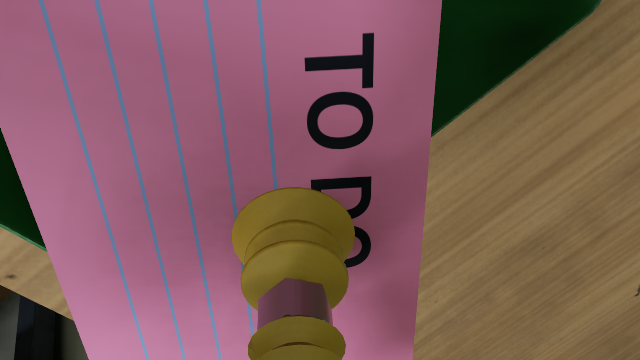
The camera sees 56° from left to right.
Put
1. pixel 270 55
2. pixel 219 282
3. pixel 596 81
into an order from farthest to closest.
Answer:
pixel 596 81 > pixel 219 282 > pixel 270 55

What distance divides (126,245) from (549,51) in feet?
0.641

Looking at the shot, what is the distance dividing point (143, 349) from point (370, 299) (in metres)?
0.054

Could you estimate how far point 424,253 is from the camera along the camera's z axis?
11.86 inches

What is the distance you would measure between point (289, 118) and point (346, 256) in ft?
0.112

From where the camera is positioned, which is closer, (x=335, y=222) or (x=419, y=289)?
(x=335, y=222)

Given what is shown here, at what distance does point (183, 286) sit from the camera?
0.129 metres

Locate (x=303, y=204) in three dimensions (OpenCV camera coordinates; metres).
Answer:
(-0.003, 0.005, 0.116)

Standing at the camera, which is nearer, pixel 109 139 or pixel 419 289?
pixel 109 139

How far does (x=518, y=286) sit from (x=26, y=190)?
0.954ft

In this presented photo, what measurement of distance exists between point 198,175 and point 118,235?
0.073 ft

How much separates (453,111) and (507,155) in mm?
105

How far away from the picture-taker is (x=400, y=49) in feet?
0.333

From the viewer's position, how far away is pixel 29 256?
0.231 metres

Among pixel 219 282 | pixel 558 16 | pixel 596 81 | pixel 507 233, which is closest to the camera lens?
pixel 219 282

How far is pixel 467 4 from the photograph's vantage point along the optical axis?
20.2 centimetres

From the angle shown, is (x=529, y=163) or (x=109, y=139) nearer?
(x=109, y=139)

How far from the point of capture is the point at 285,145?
0.111 metres

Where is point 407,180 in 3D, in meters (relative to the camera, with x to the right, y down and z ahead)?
(0.017, 0.000, 0.117)

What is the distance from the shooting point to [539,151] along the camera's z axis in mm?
283

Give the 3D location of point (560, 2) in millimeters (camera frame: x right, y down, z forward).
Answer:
(72, -53, 182)

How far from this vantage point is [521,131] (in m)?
0.271

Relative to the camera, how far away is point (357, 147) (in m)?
0.112
